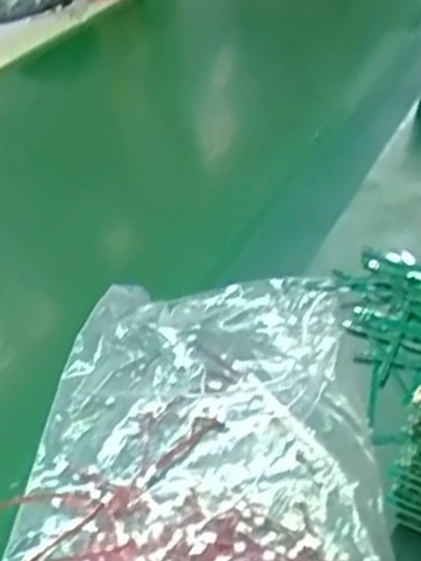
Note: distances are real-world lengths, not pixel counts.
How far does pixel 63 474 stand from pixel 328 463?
13.2 centimetres

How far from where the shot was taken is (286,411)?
0.441 metres

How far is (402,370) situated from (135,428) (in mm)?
156

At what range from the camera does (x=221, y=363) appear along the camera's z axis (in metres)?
0.475

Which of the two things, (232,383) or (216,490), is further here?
(232,383)

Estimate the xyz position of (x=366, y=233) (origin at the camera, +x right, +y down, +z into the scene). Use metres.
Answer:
(0.116, -0.035, 0.599)

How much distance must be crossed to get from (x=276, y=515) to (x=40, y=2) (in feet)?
2.798

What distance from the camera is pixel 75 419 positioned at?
442mm

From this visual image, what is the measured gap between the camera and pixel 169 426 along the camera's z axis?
432 millimetres

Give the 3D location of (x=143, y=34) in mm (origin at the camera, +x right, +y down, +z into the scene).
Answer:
(-99, -366, 1209)

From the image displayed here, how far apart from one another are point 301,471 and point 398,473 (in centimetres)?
5.9

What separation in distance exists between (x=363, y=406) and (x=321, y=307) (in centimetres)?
8.9

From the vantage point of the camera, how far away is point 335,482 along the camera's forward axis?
15.98 inches

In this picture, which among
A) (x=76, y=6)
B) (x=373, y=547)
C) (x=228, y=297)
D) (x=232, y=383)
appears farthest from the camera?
(x=76, y=6)

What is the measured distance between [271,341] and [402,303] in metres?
0.092

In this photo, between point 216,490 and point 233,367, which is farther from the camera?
point 233,367

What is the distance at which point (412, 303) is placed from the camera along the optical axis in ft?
1.682

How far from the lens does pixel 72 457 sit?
16.62 inches

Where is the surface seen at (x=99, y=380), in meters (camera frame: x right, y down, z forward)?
(-0.063, 0.056, 0.468)

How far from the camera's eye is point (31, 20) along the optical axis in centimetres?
104.7

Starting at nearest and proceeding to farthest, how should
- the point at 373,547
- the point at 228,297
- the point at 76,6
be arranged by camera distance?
the point at 373,547
the point at 228,297
the point at 76,6

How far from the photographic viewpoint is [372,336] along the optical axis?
49.1cm

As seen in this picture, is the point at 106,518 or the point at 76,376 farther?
the point at 76,376
